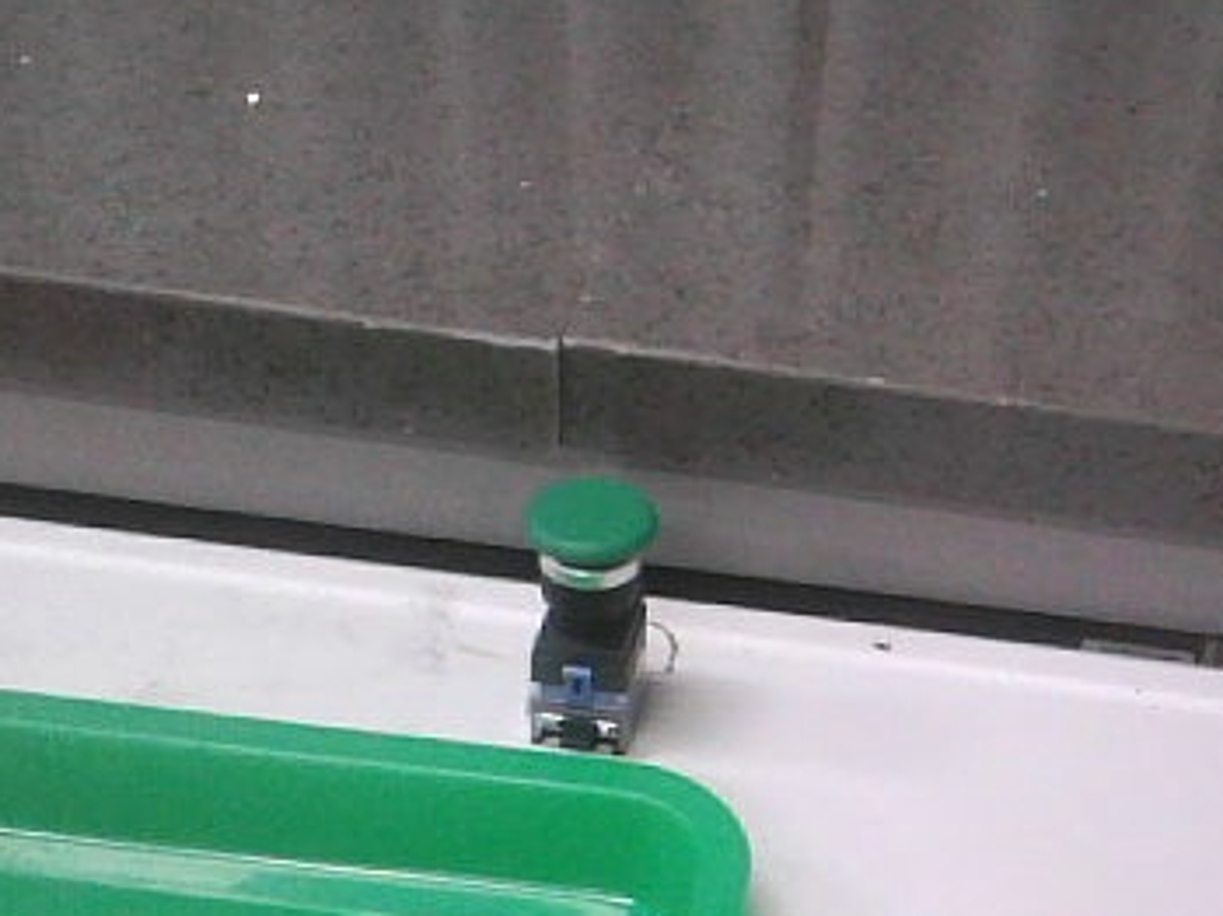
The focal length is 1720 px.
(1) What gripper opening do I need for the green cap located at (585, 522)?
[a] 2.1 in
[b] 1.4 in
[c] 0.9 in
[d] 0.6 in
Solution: [b]
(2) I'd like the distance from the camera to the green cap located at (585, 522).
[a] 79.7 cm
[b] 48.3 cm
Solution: [b]
